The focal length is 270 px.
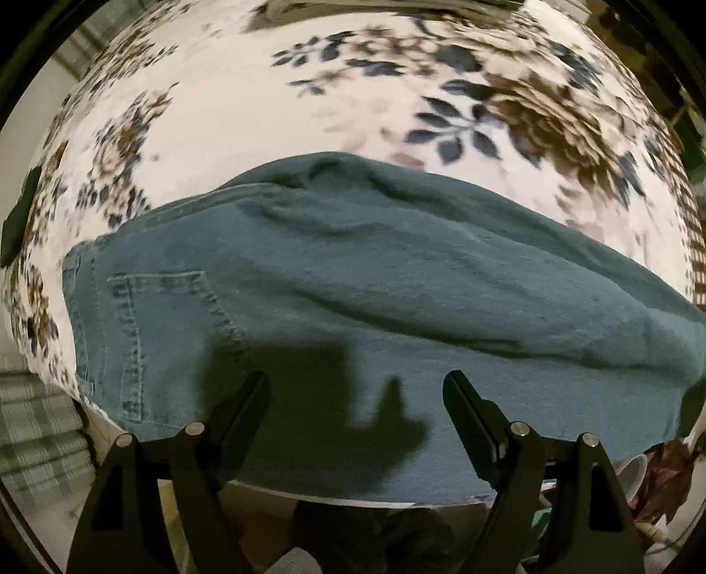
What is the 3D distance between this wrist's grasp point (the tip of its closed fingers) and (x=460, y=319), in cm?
8.1

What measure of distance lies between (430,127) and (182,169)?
0.792ft

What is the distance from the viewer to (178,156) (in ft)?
0.694

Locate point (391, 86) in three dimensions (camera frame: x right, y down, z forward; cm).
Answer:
(3.5, -20.0, 19.0)

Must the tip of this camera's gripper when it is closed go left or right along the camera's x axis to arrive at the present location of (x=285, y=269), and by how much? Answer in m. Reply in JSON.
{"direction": "left", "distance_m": 0.046}

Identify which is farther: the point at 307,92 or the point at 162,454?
the point at 307,92

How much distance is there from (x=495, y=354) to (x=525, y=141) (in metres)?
0.191

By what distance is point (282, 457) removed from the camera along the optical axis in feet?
0.557

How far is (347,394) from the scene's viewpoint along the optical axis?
174mm

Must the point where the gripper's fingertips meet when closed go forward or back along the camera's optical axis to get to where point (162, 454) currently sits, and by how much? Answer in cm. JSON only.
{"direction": "back", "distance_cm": 6.9}

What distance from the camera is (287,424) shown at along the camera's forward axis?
0.173 meters

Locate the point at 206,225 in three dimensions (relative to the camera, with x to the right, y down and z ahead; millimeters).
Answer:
(-116, -63, 187)

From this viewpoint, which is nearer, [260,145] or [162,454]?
[162,454]

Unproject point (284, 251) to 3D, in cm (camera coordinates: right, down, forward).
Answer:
(-4.7, -3.7, 18.0)

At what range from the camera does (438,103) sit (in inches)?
7.35

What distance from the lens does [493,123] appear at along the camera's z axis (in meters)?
0.181

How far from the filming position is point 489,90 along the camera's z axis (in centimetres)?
17.7

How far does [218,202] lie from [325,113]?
12.1 centimetres

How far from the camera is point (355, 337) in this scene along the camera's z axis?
0.584 ft

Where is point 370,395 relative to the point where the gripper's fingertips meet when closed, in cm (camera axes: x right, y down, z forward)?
(1.1, 2.5, 4.3)

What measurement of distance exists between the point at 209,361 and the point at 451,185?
0.216 metres

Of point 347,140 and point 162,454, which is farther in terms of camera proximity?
point 347,140

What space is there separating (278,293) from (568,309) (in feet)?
0.692

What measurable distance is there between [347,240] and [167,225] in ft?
0.536

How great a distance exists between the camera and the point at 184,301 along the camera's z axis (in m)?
0.188
